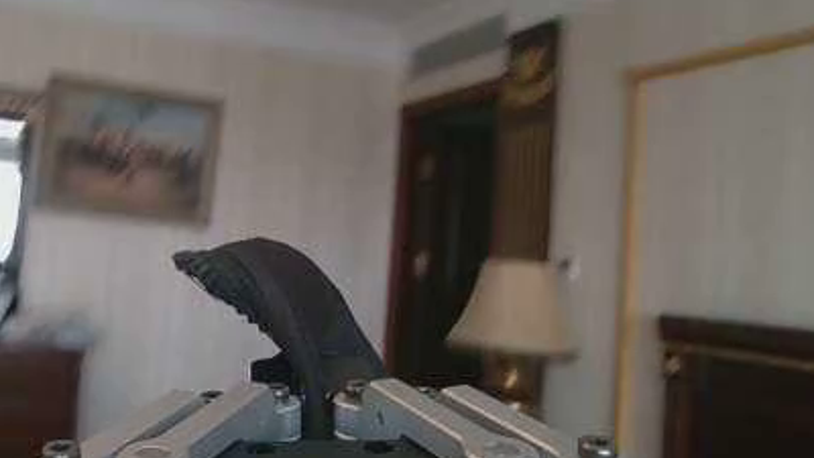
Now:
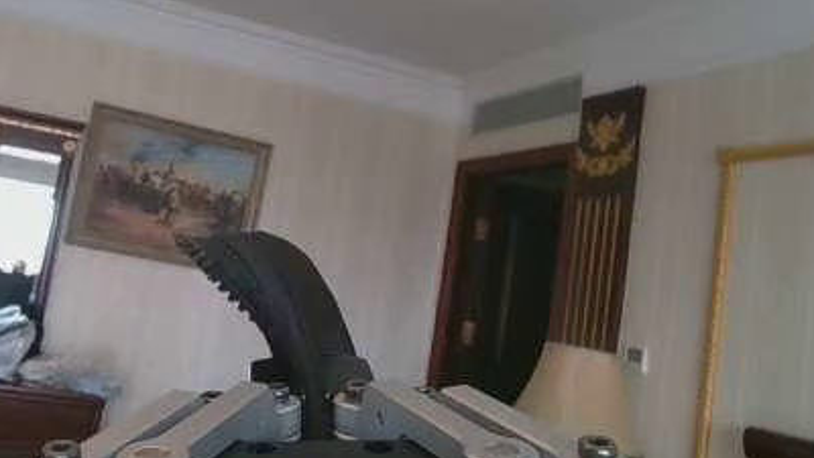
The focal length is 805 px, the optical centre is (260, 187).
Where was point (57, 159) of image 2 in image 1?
[20, 127]
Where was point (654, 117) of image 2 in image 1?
[569, 46]
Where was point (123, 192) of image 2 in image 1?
[85, 157]
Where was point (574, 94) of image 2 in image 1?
[500, 32]
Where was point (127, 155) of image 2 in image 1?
[86, 122]
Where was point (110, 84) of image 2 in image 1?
[64, 53]
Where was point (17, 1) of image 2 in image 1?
out of view
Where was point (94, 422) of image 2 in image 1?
[74, 371]
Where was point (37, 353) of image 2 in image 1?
[15, 313]
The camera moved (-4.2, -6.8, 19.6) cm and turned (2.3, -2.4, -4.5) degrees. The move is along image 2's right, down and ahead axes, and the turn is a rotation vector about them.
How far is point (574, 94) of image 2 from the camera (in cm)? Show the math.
Match in image 1: (500, 32)
Lens distortion: small
Corrected for the turn = (500, 32) rotated by (-2.3, 2.4, 4.5) degrees = (546, 84)
Parallax in x = 546 - 574 = -28 px
Pixels from centre = 546 - 260 = 286 px
Depth = (focal length × move right - pixels from centre × move ahead) / parallax = (805 × (-4.2) - 286 × 19.6) / (-28) = (-3381 - 5605.6) / (-28) = -8986.6 / (-28) = 320.9 cm
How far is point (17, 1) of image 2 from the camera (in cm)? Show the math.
Match in image 1: out of view, so can't triangulate
Depth by eye ≈ 332.7 cm
